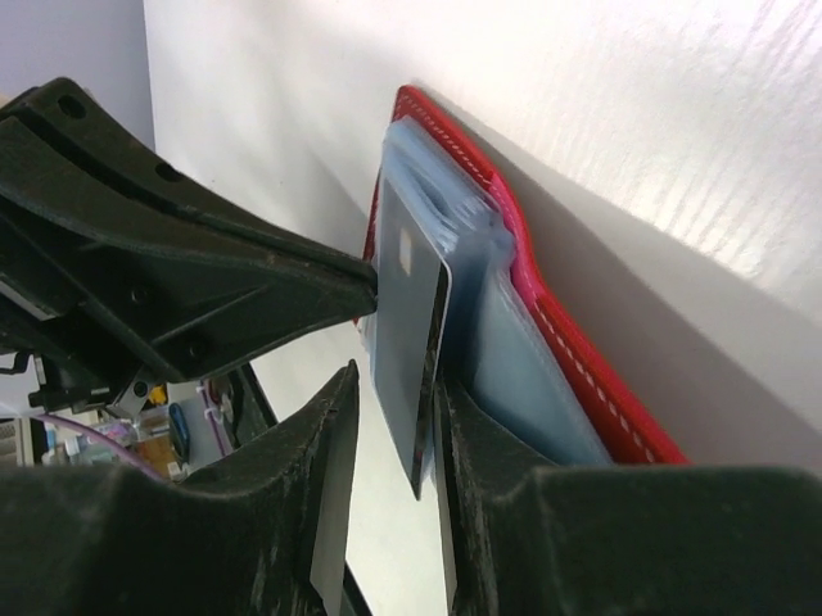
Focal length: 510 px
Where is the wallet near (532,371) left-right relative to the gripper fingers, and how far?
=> Right: 3.1 cm.
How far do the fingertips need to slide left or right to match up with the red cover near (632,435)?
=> Right: 4.6 cm.
